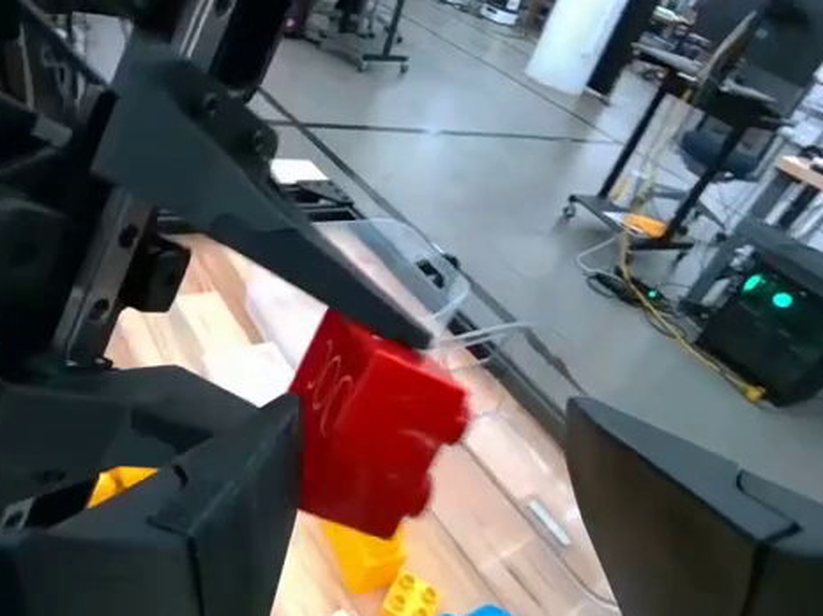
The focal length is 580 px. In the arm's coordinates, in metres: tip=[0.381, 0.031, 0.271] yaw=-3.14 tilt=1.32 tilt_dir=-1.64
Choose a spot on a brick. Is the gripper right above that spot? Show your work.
Brick: pixel (375, 426)
Going straight down, the gripper lands at: (439, 418)
Gap right in the picture ≈ -0.013 m
Gap up in the picture ≈ -0.005 m
Picture right, in the arm's axes = (cos(yaw), sin(yaw)) = (cos(-3.14), sin(-3.14)) = (-1.000, -0.002)
Picture up, in the arm's axes = (-sin(yaw), cos(yaw)) = (0.002, -1.000)
Move = gap right · picture right + gap up · picture up = -0.013 · (-1.000, -0.002) + (-0.005) · (0.002, -1.000) = (0.013, 0.005) m
Target = tip + move = (0.381, 0.031) + (0.013, 0.005) = (0.394, 0.036) m
Length of the move = √(0.013² + 0.005²) = 0.014 m
Lined up (within 0.02 m)? 0.014 < 0.02, so yes
